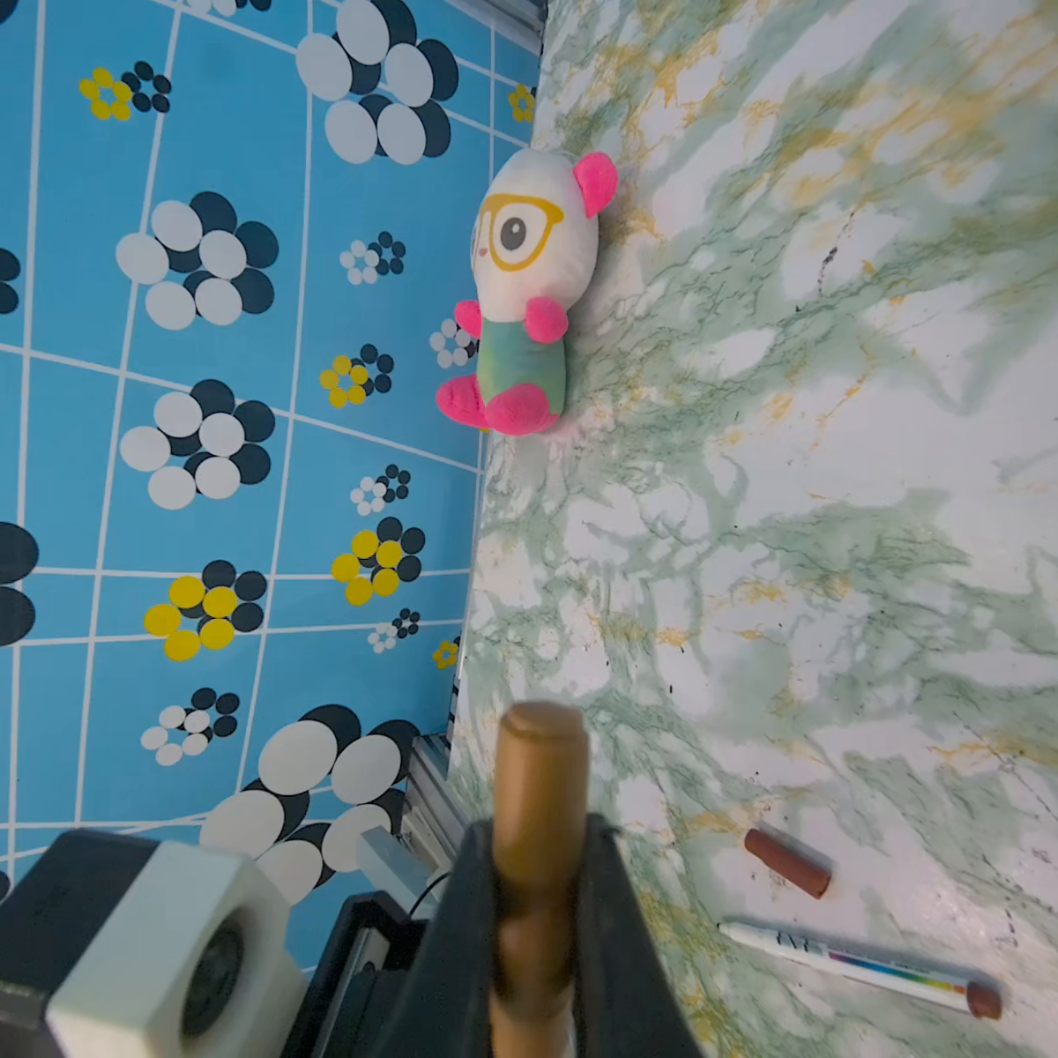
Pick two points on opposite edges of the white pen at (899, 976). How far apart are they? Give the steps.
True size ~ 12.6 cm
Opposite edges: (721, 923), (1000, 1006)
Apparent size = sqrt((1000 - 721)**2 + (1006 - 923)**2) = 291 px
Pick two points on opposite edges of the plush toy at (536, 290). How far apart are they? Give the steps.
True size ~ 7.9 cm
Opposite edges: (473, 275), (577, 300)
Apparent size = sqrt((577 - 473)**2 + (300 - 275)**2) = 107 px
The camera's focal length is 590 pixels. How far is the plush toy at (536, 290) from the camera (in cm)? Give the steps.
Depth = focal length * true size / apparent size = 590 * 7.9 / 107 = 43.6 cm
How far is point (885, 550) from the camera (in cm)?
26.4
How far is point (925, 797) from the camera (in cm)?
24.6
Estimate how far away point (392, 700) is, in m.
0.66
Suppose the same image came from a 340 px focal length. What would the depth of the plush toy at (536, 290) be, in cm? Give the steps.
Depth = focal length * true size / apparent size = 340 * 7.9 / 107 = 25.1 cm
